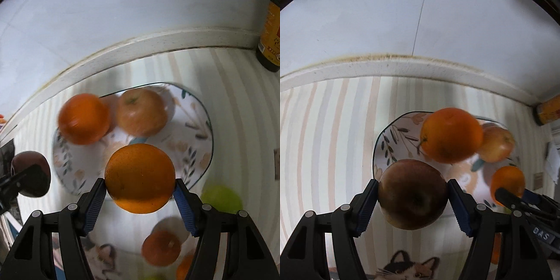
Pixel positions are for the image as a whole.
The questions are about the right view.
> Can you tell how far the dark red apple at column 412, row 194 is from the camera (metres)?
0.085 metres
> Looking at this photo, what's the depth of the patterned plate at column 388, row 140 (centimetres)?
18.2 centimetres
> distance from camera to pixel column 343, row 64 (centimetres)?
17.6 centimetres
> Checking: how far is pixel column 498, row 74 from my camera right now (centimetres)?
22.1 centimetres
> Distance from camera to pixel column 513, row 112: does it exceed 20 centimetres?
yes
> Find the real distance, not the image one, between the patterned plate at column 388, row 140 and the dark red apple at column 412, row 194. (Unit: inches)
4.4 inches
